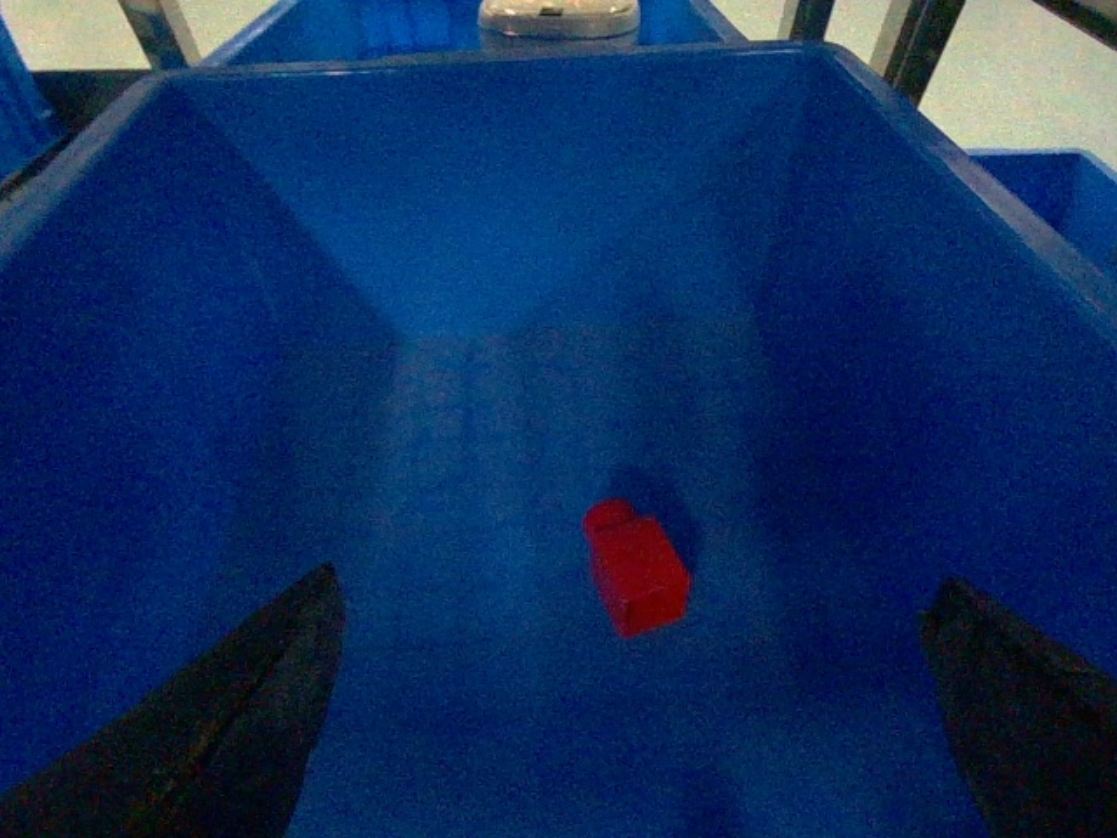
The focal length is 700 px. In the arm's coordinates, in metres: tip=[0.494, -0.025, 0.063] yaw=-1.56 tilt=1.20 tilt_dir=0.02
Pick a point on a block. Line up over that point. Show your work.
Block: at (636, 570)
Going straight down, the gripper lands at: (602, 836)
Offset right in the image: about 0.014 m
Offset up in the image: about 0.097 m
Image right, in the arm's axes = (cos(yaw), sin(yaw)) = (cos(-1.56), sin(-1.56)) = (0.011, -1.000)
Image up, in the arm's axes = (-sin(yaw), cos(yaw)) = (1.000, 0.011)
Move = offset right * image right + offset up * image up = 0.014 * (0.011, -1.000) + 0.097 * (1.000, 0.011) = (0.097, -0.013) m
Goal = tip + move = (0.494, -0.025) + (0.097, -0.013) = (0.591, -0.038) m
Length of the move = sqrt(0.097^2 + (-0.013)^2) = 0.098 m
Already lined up (within 0.02 m)? 0.098 >= 0.02, so no
